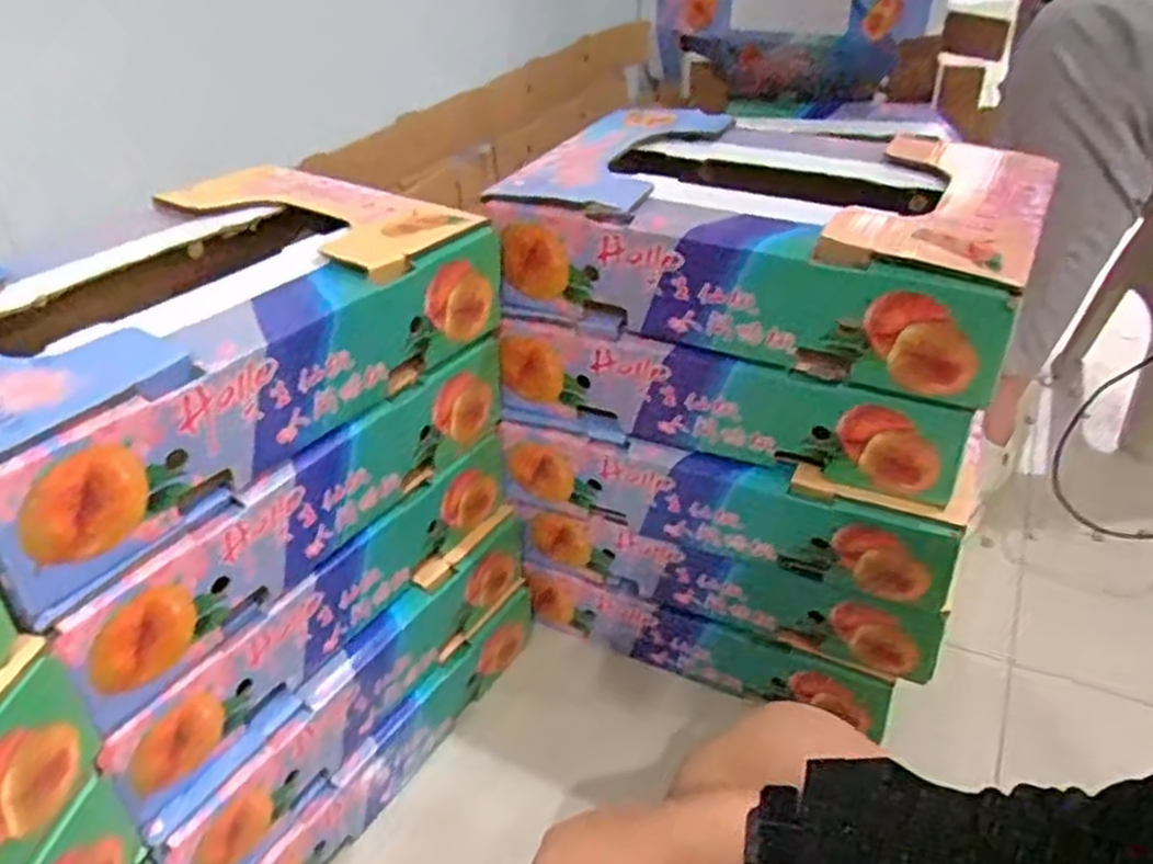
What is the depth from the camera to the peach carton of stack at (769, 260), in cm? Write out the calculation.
Opposite edges: (490, 188), (1020, 297)
Real span across the line of sight: about 43.8 cm
Span in pixels = sqrt((1020 - 490)^2 + (297 - 188)^2) = 541 px
Focal length: about 870 px
Depth = focal length * real span / span in pixels = 870 * 43.8 / 541 = 70.4 cm
